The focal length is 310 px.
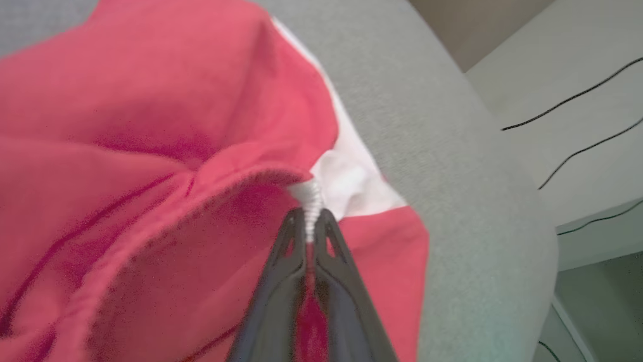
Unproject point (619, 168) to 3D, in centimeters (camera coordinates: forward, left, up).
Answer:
(70.3, -67.7, 2.9)

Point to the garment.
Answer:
(94, 141)

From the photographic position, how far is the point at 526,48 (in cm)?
77.8

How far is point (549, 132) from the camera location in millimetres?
775

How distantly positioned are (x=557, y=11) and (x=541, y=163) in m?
0.356

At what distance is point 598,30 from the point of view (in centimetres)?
67.6

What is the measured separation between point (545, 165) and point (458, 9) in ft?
1.463

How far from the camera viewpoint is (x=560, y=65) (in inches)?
28.89

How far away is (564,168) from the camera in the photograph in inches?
30.40

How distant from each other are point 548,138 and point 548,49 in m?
0.210

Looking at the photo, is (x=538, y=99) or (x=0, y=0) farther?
(x=538, y=99)

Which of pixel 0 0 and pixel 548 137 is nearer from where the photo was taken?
pixel 0 0

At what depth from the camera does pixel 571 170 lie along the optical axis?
765mm

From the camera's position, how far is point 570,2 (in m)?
0.703

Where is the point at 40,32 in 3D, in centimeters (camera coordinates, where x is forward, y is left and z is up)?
(11.3, 10.9, 5.8)

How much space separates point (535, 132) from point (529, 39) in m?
0.226

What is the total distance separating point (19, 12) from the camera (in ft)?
0.363
